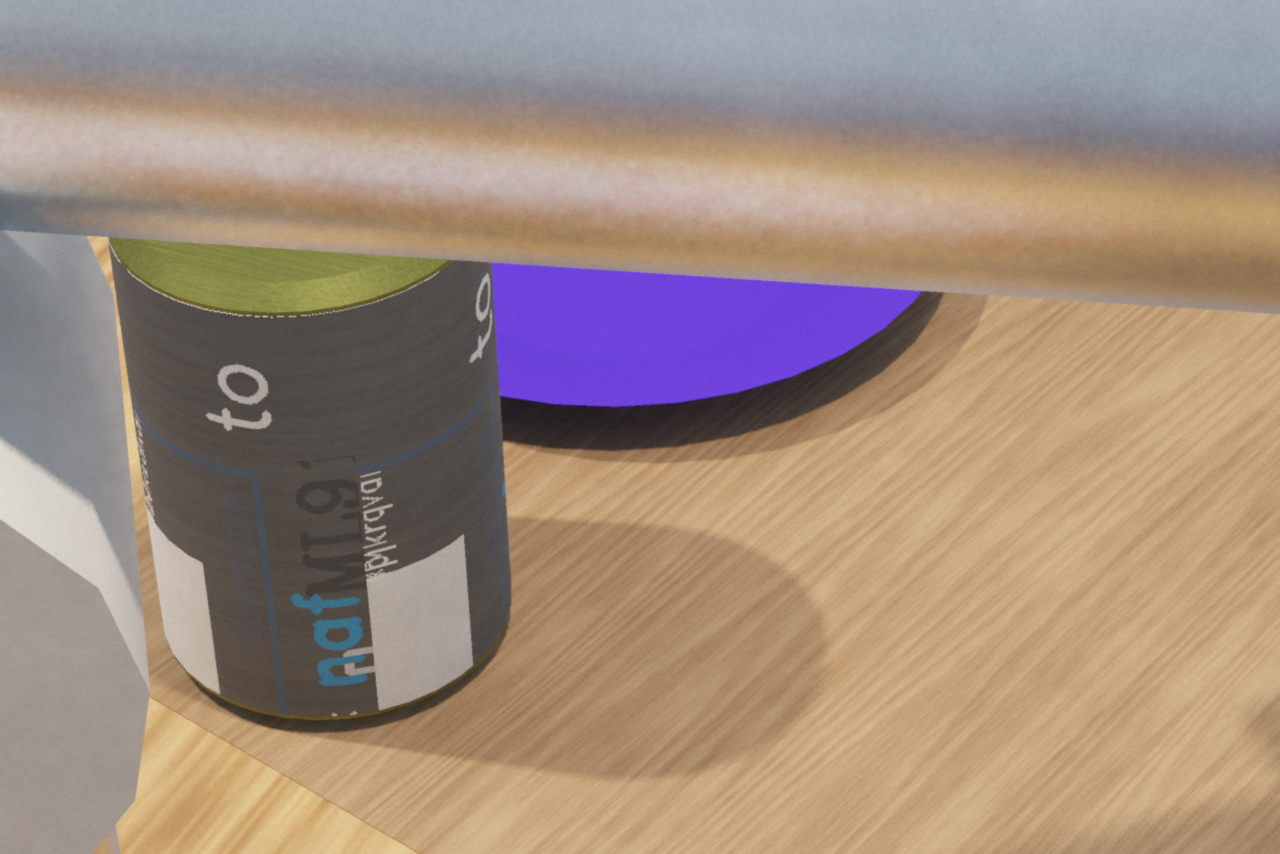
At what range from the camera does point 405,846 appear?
66.1cm

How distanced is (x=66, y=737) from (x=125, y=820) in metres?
0.229

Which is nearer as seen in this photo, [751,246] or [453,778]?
[751,246]

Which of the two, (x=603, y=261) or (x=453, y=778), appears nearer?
(x=603, y=261)

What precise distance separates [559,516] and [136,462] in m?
0.099

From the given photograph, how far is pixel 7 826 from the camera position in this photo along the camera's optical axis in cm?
45.1

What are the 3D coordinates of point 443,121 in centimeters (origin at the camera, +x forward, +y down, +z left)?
(43.2, -3.9, 2.5)

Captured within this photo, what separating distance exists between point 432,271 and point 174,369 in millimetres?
54

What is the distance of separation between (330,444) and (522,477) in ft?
0.380

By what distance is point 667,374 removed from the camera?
2.499ft

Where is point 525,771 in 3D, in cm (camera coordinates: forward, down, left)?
(67.6, 6.9, 2.3)

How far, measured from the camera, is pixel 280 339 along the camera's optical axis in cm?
62.6

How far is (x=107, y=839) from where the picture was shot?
0.511 metres

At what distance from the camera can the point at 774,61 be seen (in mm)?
445

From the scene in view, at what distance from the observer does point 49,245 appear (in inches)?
19.11

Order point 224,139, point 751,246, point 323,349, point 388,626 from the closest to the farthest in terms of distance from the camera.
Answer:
point 224,139, point 751,246, point 323,349, point 388,626

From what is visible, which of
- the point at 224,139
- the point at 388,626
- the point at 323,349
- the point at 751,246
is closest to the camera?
the point at 224,139

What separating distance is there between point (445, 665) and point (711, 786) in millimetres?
61

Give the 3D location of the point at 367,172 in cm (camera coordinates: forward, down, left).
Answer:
(43.5, -3.3, 3.5)

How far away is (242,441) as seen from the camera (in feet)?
2.107

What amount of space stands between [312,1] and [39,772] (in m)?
0.110

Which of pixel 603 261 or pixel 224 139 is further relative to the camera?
pixel 603 261

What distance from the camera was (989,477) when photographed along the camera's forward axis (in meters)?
0.749
